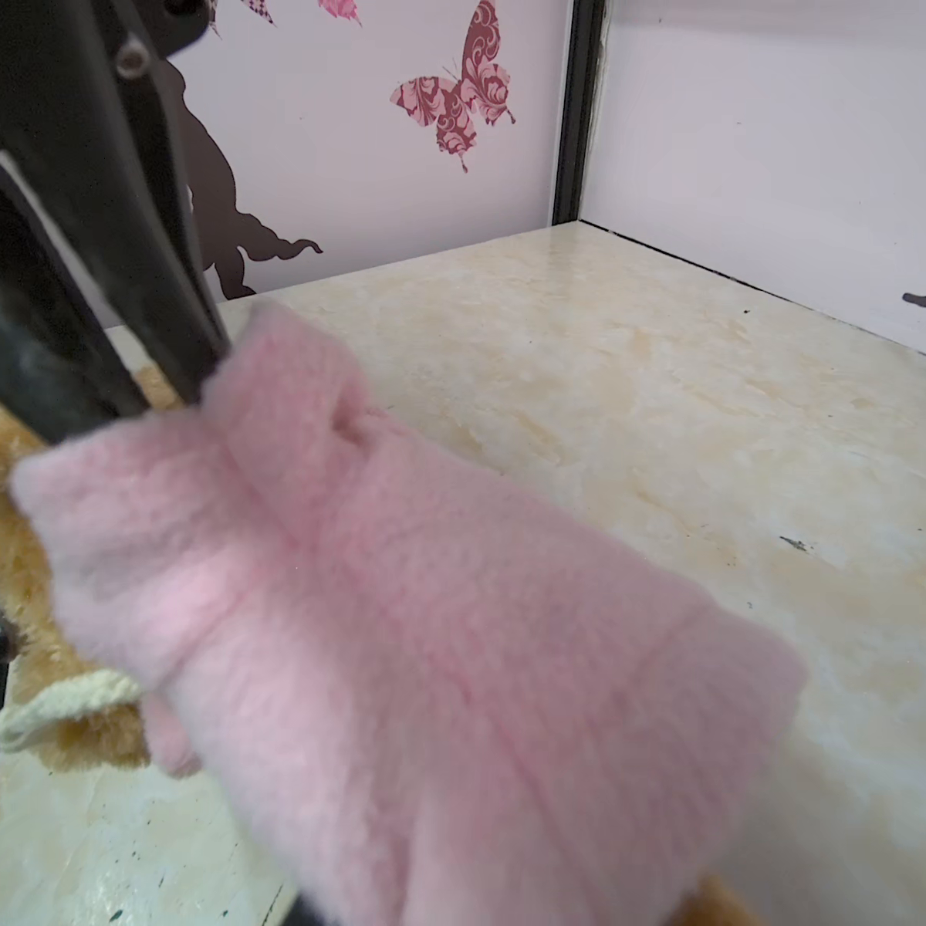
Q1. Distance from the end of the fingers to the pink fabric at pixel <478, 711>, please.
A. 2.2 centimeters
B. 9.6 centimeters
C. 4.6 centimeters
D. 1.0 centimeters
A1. C.

